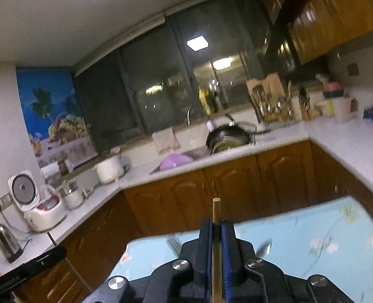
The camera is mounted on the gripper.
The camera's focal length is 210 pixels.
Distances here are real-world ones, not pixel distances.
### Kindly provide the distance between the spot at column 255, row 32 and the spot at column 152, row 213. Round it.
around 1.8 meters

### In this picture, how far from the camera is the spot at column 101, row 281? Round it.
around 1.1 meters

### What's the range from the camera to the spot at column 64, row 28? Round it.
around 1.4 meters

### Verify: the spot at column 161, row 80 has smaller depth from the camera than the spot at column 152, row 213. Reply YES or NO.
NO

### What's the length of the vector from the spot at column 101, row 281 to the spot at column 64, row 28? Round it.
around 2.0 meters

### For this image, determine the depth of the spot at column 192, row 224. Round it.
around 1.5 meters

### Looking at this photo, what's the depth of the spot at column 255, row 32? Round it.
around 1.6 meters

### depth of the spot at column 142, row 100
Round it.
around 2.1 meters

